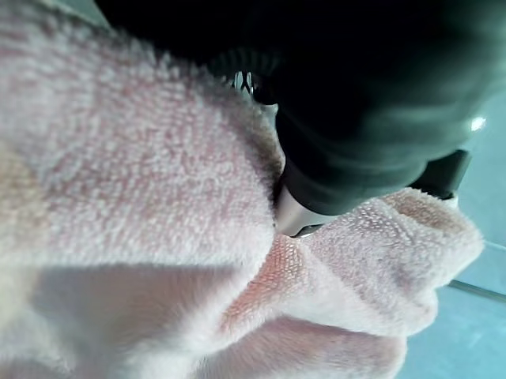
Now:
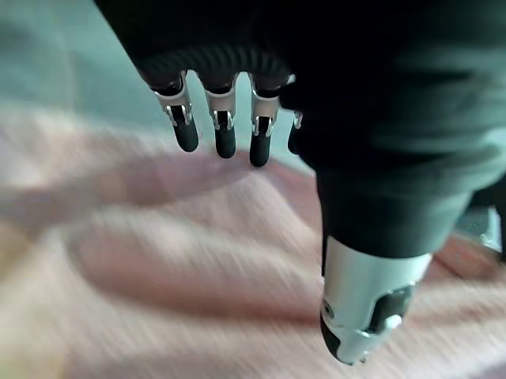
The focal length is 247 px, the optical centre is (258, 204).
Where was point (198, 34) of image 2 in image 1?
on the gripper
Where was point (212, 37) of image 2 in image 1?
on the gripper
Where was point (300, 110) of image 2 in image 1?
on the gripper
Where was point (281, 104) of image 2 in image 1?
on the gripper
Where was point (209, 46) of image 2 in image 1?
on the gripper
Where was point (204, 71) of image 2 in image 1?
on the gripper
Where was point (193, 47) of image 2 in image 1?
on the gripper
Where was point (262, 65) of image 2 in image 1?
on the gripper
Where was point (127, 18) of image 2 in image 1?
on the gripper
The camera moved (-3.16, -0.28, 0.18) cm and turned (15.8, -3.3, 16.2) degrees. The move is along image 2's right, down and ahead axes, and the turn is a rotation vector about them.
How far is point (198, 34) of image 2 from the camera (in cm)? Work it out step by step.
Match in image 1: it moves with the camera, so can't triangulate
Depth by eye ~ 6.1 cm
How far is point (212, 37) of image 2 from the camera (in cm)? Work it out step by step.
Match in image 1: it moves with the camera, so can't triangulate
Depth by eye ~ 6.1 cm
